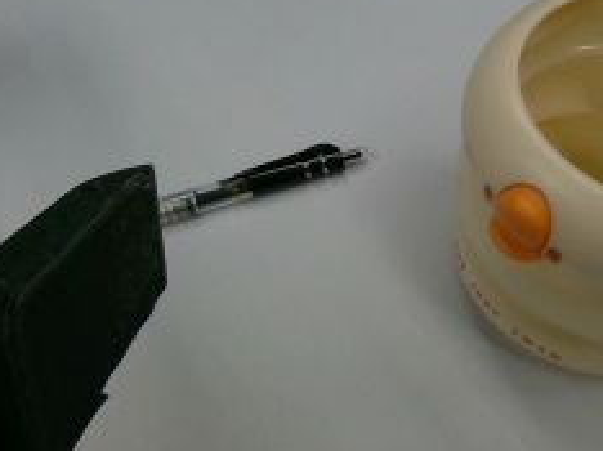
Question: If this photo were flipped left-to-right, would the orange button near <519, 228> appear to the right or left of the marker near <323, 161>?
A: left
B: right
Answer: A: left

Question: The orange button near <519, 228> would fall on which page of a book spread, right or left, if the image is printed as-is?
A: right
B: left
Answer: A: right

